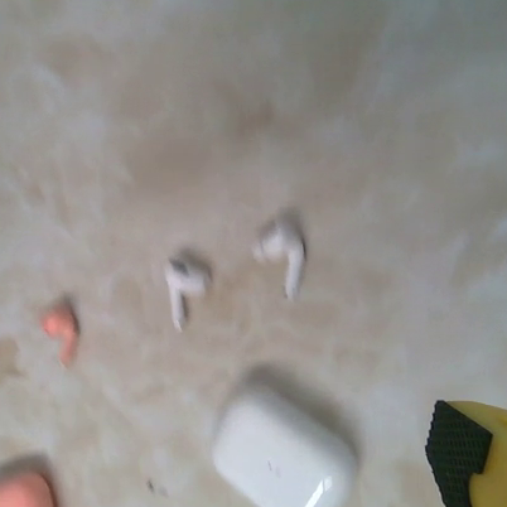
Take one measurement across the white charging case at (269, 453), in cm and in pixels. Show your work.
Real size ≈ 6.2 cm
Endpoints: (222, 419), (342, 505)
Size in pixels = sqrt((342 - 222)^2 + (505 - 419)^2) = 148 px
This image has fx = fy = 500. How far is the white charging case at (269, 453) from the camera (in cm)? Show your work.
Distance from the camera = focal length * real size / size in pixels = 500 * 6.2 / 148 = 20.9 cm
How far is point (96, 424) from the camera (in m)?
0.27
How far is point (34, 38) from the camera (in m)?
0.33
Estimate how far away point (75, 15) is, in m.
0.31
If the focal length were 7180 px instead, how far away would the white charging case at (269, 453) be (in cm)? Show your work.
Distance from the camera = focal length * real size / size in pixels = 7180 * 6.2 / 148 = 300.8 cm
